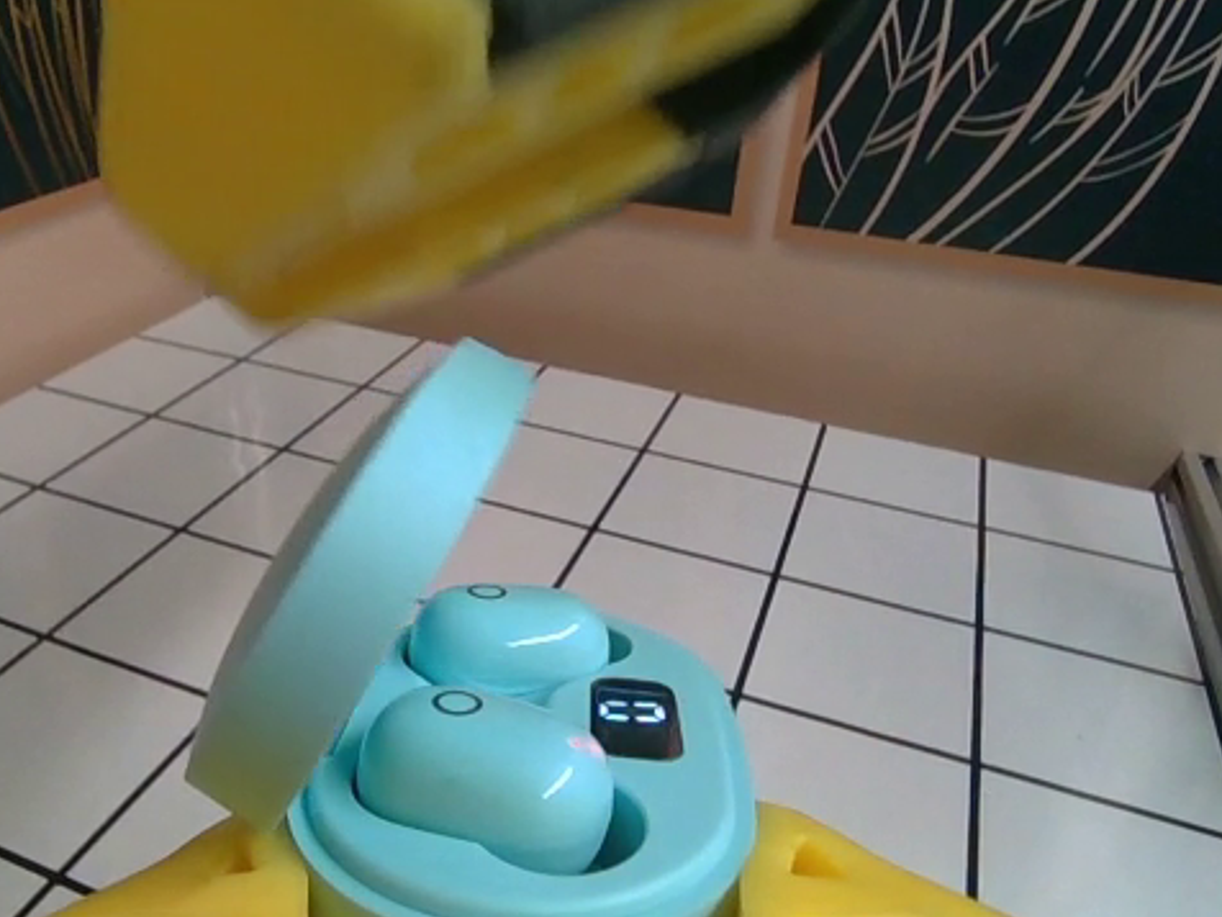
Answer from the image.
> If your eyes travel up the frame, which of the tiny light-blue earbud at pixel <483, 769> or the lid is the final one they meet?
the lid
> If this photo were rotated 180 degrees, which would then sit nearer the bottom edge, the tiny light-blue earbud at pixel <483, 769> or the lid?
the lid
> Would turning the camera to the left make the lid drift toward the edge of the frame?
no
> Turning the photo upside down by flipping it top to bottom, on which side would the lid appear, right or left?
left
